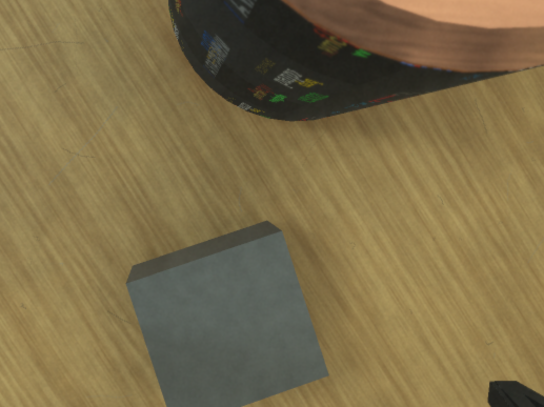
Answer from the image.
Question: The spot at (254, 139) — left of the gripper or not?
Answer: no

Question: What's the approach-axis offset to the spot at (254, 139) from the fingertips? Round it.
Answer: That'd be 3 inches.

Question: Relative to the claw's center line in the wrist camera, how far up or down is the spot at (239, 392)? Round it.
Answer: Shift 1 inch down to line up.

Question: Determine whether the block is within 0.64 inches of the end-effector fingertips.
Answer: no

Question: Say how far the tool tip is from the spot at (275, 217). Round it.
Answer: The fingertips are 3 inches from the spot at (275, 217).

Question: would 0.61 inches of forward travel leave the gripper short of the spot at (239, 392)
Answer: yes

